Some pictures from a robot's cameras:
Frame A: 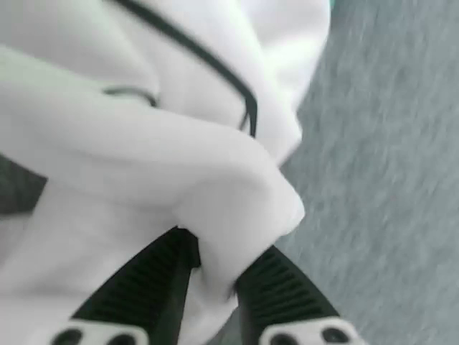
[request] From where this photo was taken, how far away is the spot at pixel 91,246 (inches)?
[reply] 5.3 in
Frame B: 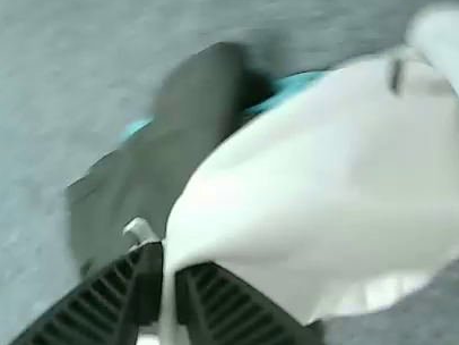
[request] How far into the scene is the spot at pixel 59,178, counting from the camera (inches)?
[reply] 15.2 in
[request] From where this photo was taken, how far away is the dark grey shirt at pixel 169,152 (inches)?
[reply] 10.6 in
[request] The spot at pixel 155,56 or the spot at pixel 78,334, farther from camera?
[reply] the spot at pixel 155,56
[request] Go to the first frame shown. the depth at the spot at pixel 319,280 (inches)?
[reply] 8.2 in
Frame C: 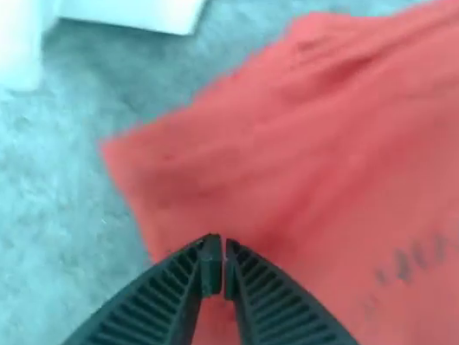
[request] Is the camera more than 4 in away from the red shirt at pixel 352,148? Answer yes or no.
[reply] yes
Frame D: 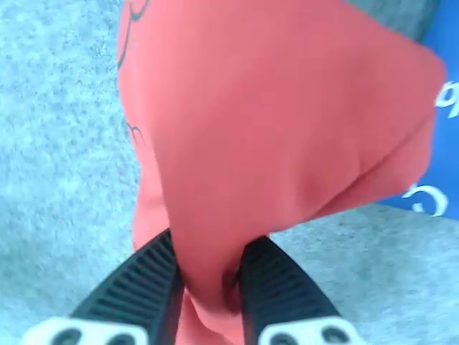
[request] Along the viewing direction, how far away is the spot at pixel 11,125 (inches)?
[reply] 8.7 in
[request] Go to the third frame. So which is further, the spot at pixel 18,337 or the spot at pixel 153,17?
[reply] the spot at pixel 18,337
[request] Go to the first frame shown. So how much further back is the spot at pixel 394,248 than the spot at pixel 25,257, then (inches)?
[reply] 4.4 in
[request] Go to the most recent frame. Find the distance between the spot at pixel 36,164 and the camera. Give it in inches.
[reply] 9.0 in
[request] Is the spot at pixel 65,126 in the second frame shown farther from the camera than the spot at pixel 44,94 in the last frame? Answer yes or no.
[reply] yes
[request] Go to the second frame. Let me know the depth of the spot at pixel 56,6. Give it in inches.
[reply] 15.8 in
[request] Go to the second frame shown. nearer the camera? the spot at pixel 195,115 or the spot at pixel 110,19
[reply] the spot at pixel 195,115
